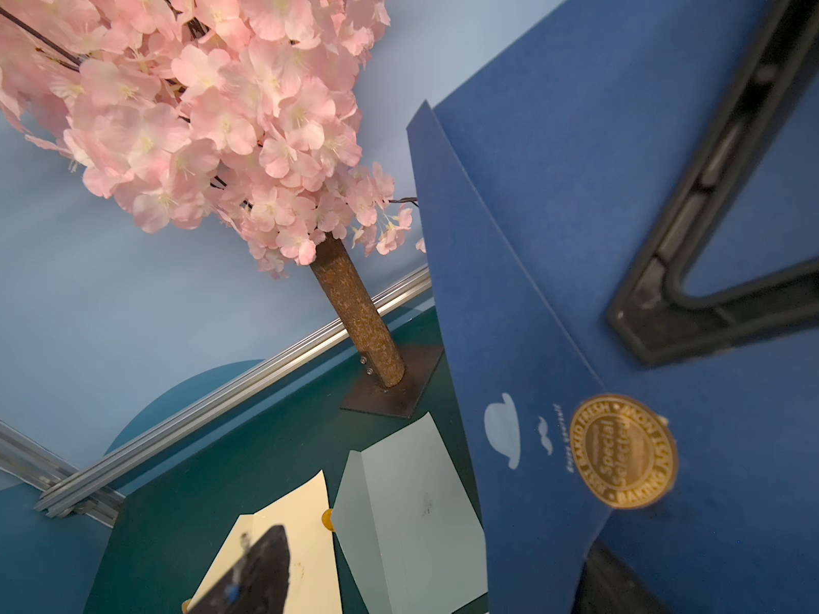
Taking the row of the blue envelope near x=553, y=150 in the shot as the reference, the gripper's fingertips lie below it.
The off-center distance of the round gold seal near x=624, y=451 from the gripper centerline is 4.3 centimeters right.
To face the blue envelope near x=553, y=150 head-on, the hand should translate 3.3 centimeters right and 8.8 centimeters up.
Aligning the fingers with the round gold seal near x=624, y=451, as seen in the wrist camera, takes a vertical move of 3.4 centimeters up.
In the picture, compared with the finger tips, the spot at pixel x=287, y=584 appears lower.
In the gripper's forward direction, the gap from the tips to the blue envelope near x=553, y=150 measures 3.8 centimeters.
